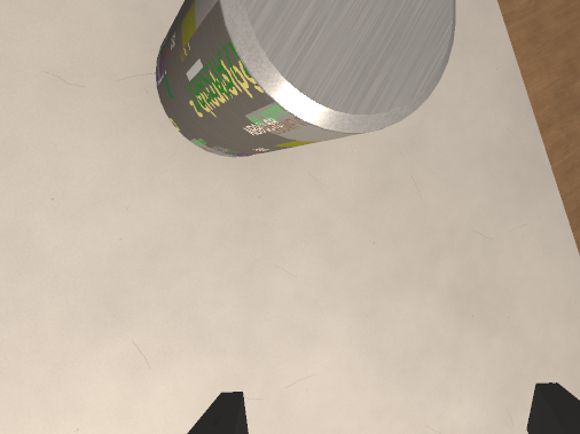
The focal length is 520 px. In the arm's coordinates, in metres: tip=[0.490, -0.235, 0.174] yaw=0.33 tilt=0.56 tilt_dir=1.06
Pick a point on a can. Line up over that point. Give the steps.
Can: pixel (304, 50)
Going straight down, the gripper lands at: (204, 276)
Error right in the picture ≈ 0.002 m
Error up in the picture ≈ 0.072 m
Picture right, in the arm's axes = (cos(yaw), sin(yaw)) = (cos(0.33), sin(0.33)) = (0.946, 0.324)
Picture up, in the arm's axes = (-sin(yaw), cos(yaw)) = (-0.324, 0.946)
Move = error right × picture right + error up × picture up = 0.002 × (0.946, 0.324) + 0.072 × (-0.324, 0.946) = (-0.021, 0.069) m
Goal = tip + move = (0.490, -0.235) + (-0.021, 0.069) = (0.469, -0.166) m
Distance to move = √((-0.021)² + 0.069²) = 0.072 m
Lined up to begin with (within 0.02 m)? 0.072 ≥ 0.02, so no
